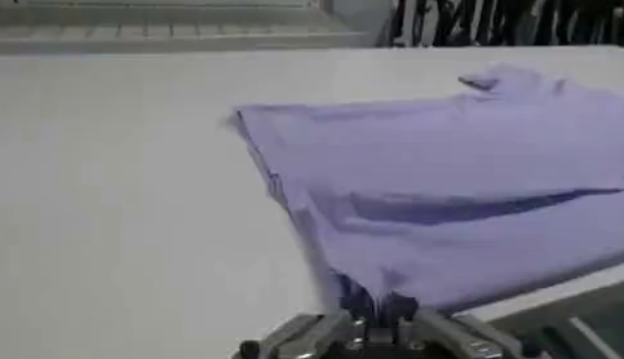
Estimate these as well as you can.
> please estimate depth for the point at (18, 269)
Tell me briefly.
Estimated at 26.2 centimetres.
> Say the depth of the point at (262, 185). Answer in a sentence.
It's 35.1 centimetres away.
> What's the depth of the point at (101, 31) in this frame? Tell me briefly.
Approximately 103.8 centimetres.
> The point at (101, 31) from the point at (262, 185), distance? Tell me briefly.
About 88.5 centimetres, straight-line.
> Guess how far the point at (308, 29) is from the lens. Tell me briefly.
116.1 centimetres.
